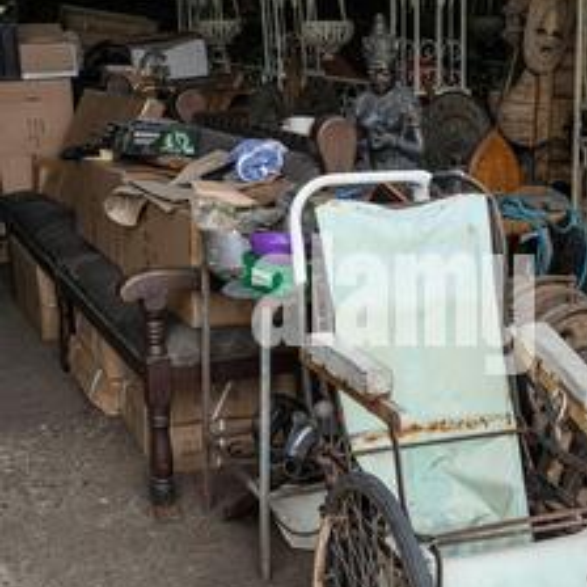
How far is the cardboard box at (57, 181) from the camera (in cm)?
585.9
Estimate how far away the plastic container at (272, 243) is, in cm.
305.1
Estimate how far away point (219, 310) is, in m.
3.619
